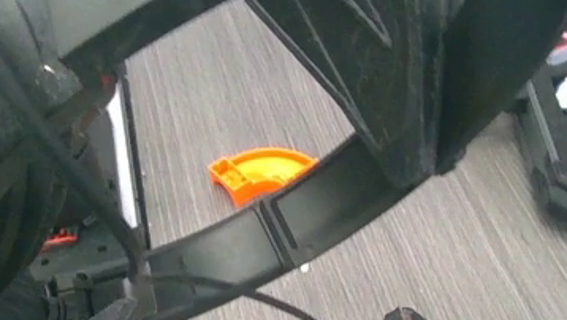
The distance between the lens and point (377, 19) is 0.175 meters.
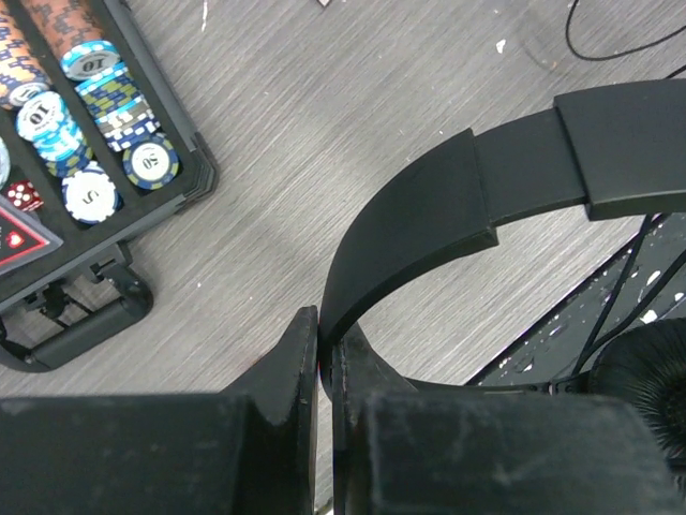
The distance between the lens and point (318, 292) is 0.393 meters.
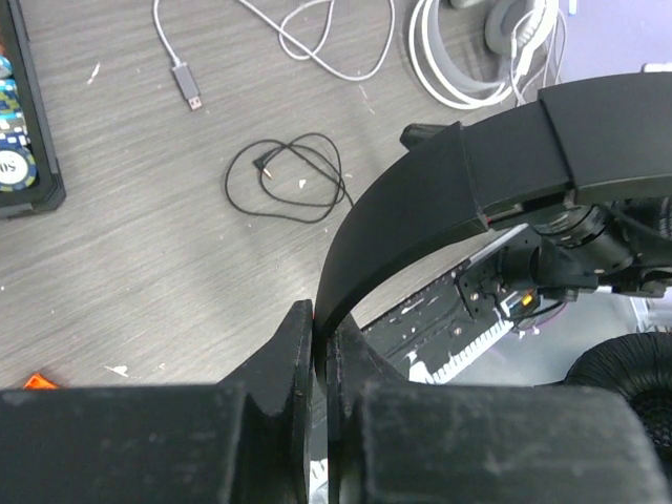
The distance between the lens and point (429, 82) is 0.640 meters.
